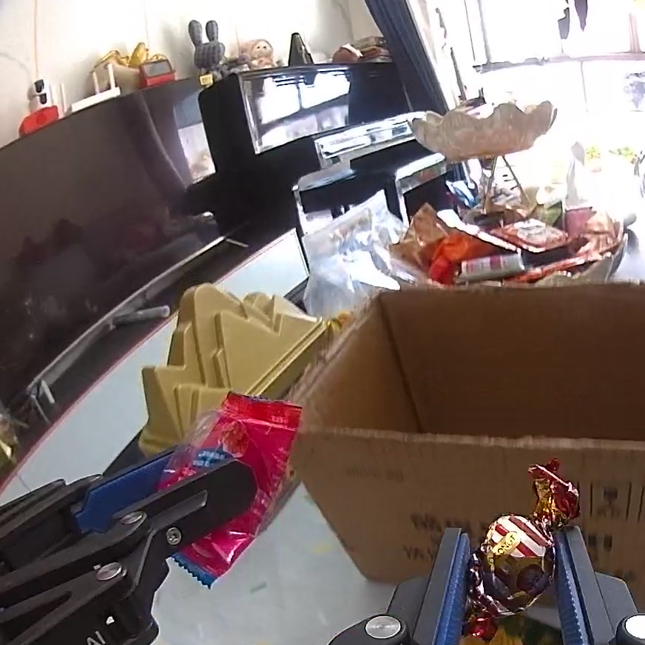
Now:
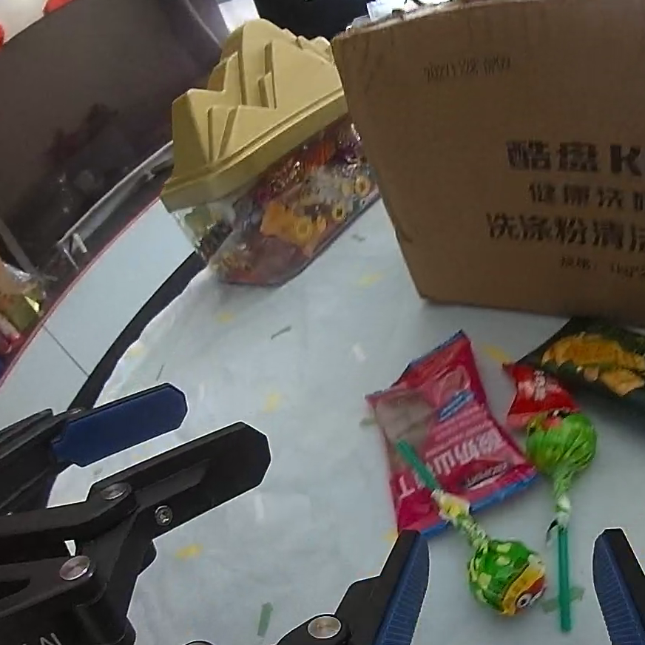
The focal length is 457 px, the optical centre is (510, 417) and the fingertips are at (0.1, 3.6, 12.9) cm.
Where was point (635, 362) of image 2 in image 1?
[514, 644]
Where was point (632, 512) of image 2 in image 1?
out of view
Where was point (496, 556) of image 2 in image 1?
out of view
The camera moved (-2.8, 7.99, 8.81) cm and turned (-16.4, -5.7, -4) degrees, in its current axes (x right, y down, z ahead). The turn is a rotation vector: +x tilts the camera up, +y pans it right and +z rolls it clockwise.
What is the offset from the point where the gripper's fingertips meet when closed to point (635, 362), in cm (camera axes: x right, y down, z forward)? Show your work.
In image 1: (514, 644)
Lens distortion: too large to triangulate
Estimated depth ~ 17.5 cm
Right of the camera = (x - centre x) * depth / focal length = (635 - 510) * 17.5 / 457 = 4.8 cm
Down from the camera = (y - centre y) * depth / focal length = (362 - 417) * 17.5 / 457 = -2.1 cm
From the fingertips = (right, down, depth) - fingertips = (4.8, -2.1, 17.5) - (0.1, 3.6, 12.9) = (4.7, -5.7, 4.6) cm
Between the fingers? no
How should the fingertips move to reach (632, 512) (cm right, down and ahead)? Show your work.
In image 1: out of view, so can't triangulate
Estimated depth ~ 15.6 cm
Right of the camera ~ 4.3 cm
Down from the camera ~ 3.4 cm
From the fingertips = (right, down, depth) - fingertips = (4.3, 3.4, 15.6) - (0.1, 3.6, 12.9) = (4.2, -0.2, 2.7) cm
Between the fingers? no
